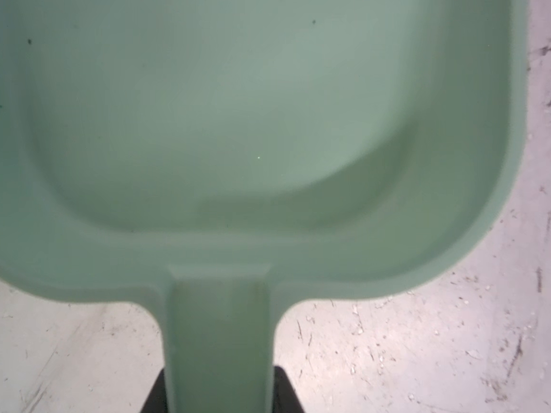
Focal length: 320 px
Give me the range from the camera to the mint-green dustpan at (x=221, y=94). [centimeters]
Approx. 10.3 centimetres

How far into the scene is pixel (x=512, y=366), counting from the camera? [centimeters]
Approx. 18.0 centimetres

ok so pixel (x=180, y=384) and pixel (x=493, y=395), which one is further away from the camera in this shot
Pixel (x=493, y=395)

